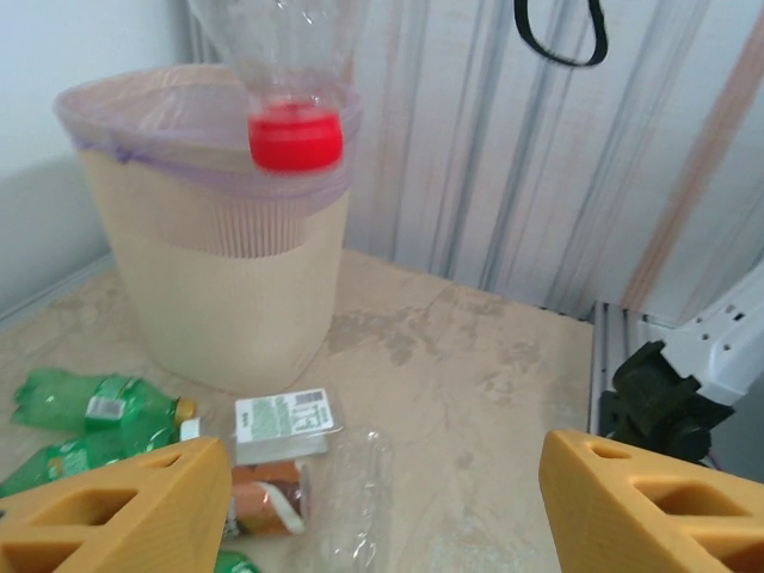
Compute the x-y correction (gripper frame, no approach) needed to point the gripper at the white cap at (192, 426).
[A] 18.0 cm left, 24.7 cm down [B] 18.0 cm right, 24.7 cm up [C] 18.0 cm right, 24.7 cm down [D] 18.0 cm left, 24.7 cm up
[A]
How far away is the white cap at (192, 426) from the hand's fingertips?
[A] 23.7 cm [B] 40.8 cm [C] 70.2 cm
[B]
